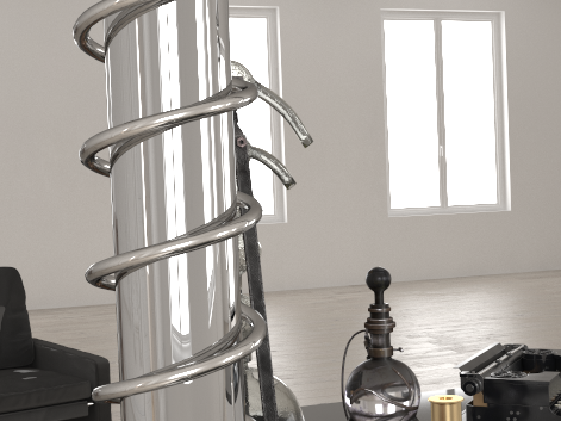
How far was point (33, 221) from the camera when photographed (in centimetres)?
1192

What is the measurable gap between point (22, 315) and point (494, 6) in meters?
9.97

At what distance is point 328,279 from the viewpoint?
13.0 meters

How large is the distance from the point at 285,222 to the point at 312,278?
2.53ft

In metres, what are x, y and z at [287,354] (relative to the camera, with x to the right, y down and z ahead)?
(0.06, 1.11, 8.09)

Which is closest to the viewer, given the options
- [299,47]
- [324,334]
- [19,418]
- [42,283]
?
[19,418]

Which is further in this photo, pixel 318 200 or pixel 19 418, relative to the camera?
pixel 318 200

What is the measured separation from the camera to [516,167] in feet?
45.5

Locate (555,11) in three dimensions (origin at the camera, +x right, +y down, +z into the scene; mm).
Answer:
(3687, -2664, 14031)

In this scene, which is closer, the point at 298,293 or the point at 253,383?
the point at 253,383

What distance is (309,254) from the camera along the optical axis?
13.0m

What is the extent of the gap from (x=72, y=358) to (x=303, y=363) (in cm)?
311

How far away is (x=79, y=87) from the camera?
12049 mm

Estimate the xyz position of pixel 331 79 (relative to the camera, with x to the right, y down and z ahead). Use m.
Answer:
(0.64, -1.62, 13.03)

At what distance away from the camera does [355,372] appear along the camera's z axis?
5.30 ft

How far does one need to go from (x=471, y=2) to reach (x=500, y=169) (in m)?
2.22

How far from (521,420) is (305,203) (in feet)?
36.6

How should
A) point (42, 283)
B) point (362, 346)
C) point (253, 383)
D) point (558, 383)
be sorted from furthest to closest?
point (42, 283) → point (362, 346) → point (558, 383) → point (253, 383)

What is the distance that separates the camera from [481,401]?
1835 millimetres

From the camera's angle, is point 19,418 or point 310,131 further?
point 310,131

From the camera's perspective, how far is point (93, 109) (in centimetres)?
1210

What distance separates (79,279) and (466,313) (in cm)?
455

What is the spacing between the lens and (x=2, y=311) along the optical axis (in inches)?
203
